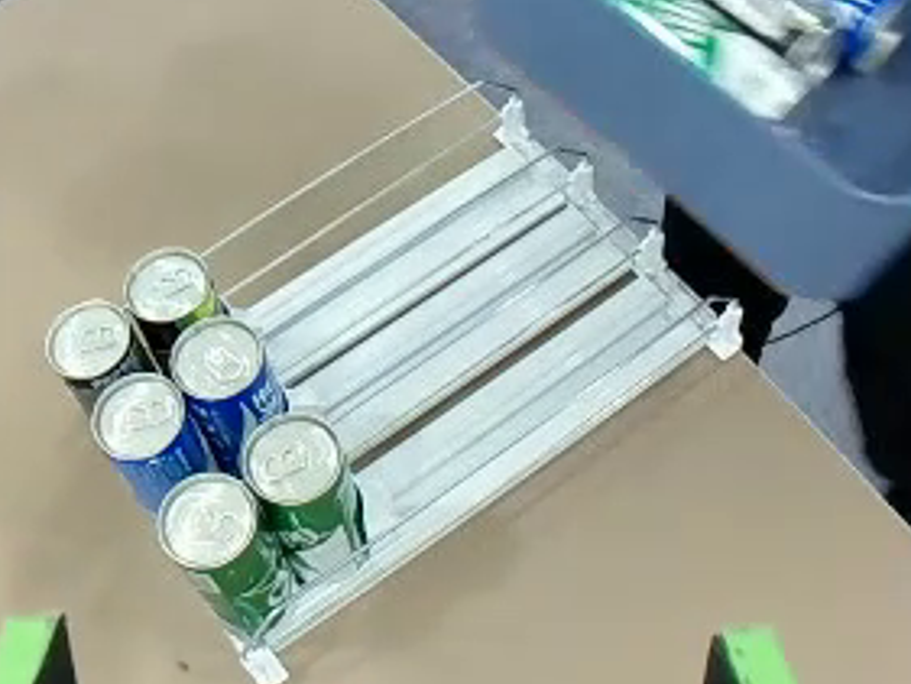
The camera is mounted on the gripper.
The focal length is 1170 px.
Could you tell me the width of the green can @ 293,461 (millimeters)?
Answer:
51 millimeters.
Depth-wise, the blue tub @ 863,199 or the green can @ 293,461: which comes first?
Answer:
The blue tub.
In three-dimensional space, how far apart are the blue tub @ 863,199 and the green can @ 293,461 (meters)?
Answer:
0.306 meters.
